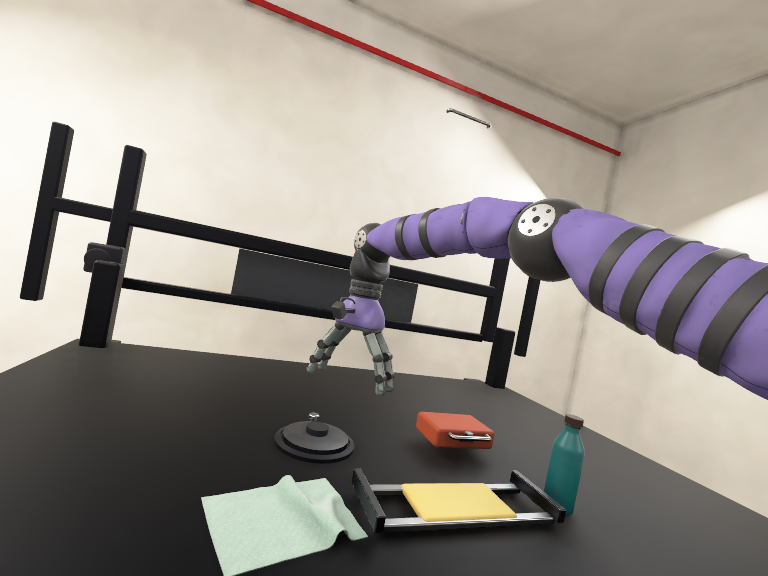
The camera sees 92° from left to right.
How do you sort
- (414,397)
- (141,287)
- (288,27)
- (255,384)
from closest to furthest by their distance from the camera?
1. (255,384)
2. (414,397)
3. (141,287)
4. (288,27)

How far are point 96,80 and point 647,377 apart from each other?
3.47m

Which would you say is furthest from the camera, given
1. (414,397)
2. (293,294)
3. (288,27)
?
(288,27)

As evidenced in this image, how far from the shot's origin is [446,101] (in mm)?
2370

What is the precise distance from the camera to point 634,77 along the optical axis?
7.553ft

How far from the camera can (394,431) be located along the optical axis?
95.0cm

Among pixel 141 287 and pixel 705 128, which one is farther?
pixel 705 128

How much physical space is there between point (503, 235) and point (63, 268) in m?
2.12

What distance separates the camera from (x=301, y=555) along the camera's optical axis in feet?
1.56

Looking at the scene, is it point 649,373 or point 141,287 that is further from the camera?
point 649,373

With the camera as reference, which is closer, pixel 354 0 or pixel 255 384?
pixel 255 384

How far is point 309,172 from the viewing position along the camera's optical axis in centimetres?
211.7

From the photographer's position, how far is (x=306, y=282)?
1655mm

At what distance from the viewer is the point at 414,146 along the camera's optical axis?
7.607ft

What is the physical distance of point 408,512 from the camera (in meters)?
0.62

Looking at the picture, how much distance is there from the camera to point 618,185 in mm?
2812

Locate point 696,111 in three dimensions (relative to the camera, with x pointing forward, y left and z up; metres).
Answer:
(2.380, -2.002, 1.131)

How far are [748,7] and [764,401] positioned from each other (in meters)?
1.86

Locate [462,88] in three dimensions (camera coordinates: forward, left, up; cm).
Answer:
(234.6, -49.6, 125.9)

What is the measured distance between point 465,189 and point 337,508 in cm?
221.1

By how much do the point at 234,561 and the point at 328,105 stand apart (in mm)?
2173

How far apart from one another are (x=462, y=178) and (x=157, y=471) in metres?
2.29

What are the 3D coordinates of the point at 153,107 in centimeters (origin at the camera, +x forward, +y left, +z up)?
(184.3, 114.3, 89.5)
